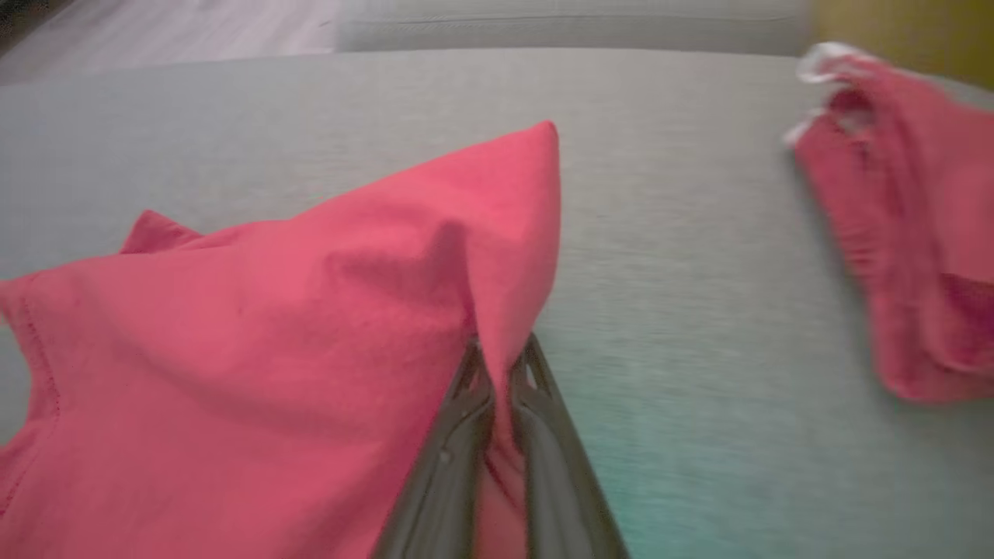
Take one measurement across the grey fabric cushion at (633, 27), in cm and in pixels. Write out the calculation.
Real size ≈ 50.7 cm
Edge pixels: (338, 27), (809, 27)
Apparent size = 809 − 338 = 471 px
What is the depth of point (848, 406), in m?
0.13
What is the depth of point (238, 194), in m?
0.21
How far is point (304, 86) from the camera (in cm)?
26.4
